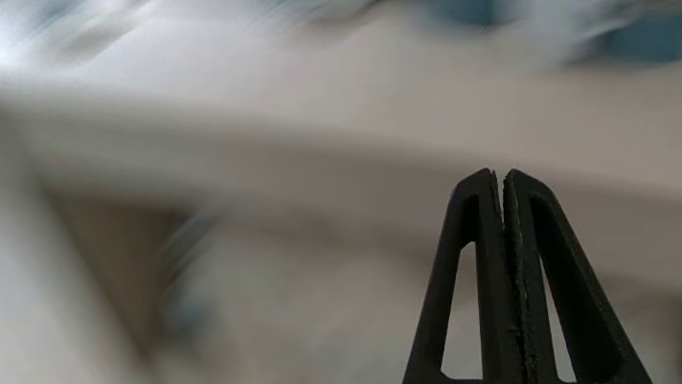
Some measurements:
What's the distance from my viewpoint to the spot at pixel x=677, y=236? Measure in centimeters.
43.5 cm
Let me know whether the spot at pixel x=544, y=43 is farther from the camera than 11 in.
yes
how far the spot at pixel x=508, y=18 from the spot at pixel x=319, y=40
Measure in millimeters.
199 mm
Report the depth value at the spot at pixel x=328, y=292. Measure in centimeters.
85.9 cm
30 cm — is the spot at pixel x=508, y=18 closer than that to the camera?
no
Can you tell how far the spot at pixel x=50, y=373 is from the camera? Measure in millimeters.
1152 mm
